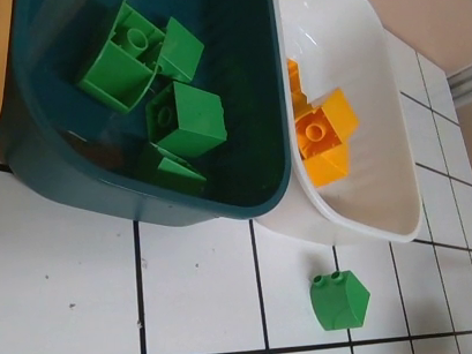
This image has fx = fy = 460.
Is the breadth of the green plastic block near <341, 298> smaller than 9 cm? Yes.
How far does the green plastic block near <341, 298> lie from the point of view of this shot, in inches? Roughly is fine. 13 in.
